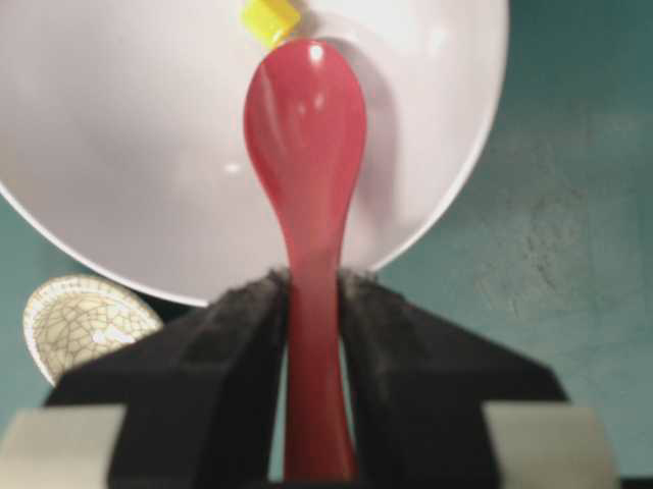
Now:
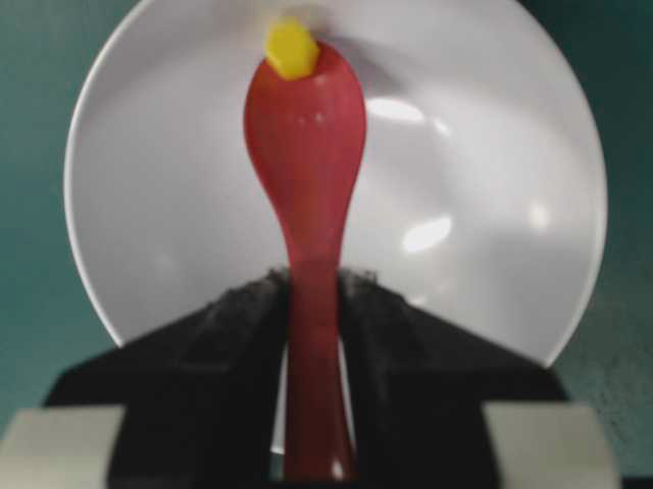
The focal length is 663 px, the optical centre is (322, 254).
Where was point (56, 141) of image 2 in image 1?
out of view
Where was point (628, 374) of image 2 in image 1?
[554, 218]
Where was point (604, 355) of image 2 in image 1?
[530, 199]
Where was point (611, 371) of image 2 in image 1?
[538, 215]
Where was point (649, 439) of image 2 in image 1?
[576, 282]
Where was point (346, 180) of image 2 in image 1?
moved
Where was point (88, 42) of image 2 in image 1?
out of view
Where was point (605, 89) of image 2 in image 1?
out of view
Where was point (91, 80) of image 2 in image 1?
out of view
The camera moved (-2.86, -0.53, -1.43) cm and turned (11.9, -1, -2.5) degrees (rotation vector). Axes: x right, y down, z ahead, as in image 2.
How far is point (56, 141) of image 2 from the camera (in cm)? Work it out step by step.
In image 1: out of view, so can't triangulate
Depth ~ 26.7 cm
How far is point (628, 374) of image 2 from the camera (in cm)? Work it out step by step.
In image 1: (554, 218)
Lens distortion: small
Without the rotation = (554, 218) rotated by (-11.9, 1, 2.5) degrees = (568, 367)
Parallax in x = 568 - 628 = -60 px
Pixels from centre = 568 - 322 = 246 px
Depth = (focal length * move right - pixels from centre * move ahead) / parallax = (663 * (-2.86) - 246 * (-1.43)) / (-60) = (-1896.18 - (-351.78)) / (-60) = -1544.4 / (-60) = 25.7 cm
